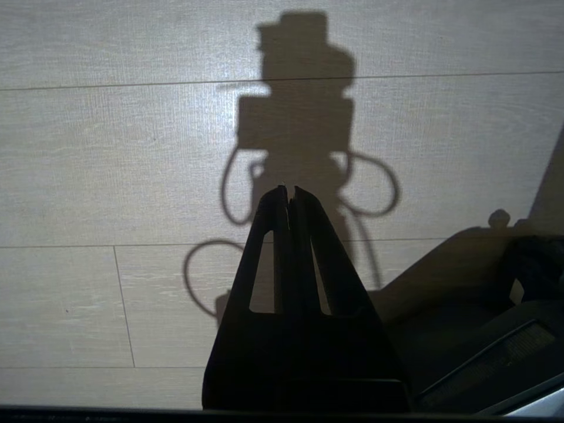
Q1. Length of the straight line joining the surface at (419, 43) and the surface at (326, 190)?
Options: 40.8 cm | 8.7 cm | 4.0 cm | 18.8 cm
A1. 18.8 cm

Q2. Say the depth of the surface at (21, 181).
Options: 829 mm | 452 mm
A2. 452 mm

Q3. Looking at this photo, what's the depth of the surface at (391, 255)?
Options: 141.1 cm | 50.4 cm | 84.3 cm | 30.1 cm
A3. 50.4 cm

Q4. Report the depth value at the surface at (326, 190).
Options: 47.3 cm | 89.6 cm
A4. 47.3 cm

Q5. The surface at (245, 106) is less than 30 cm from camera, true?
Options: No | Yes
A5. No

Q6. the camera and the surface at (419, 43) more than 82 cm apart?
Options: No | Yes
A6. No

